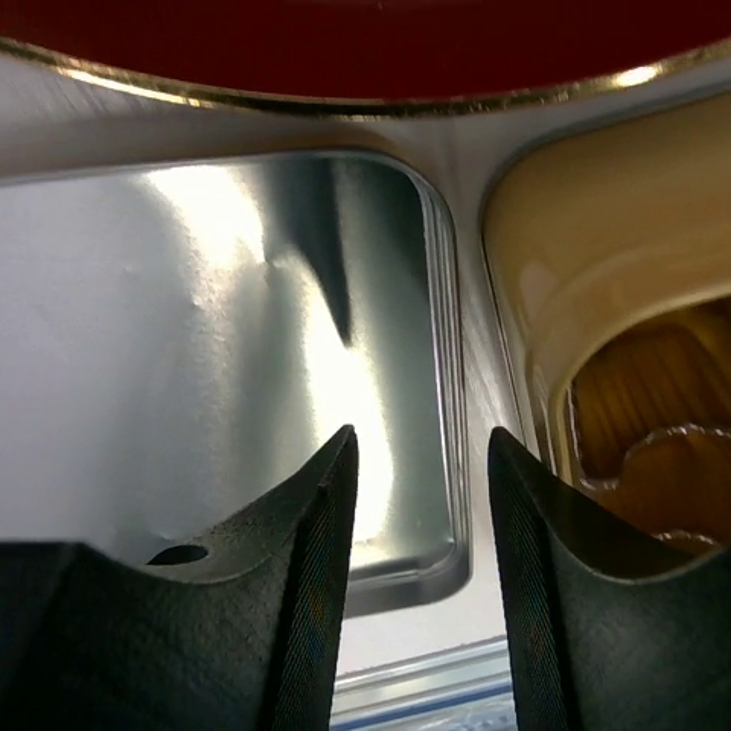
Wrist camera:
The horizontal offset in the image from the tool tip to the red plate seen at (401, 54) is 0.2 cm left.
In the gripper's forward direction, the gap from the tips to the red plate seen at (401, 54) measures 1.6 cm.
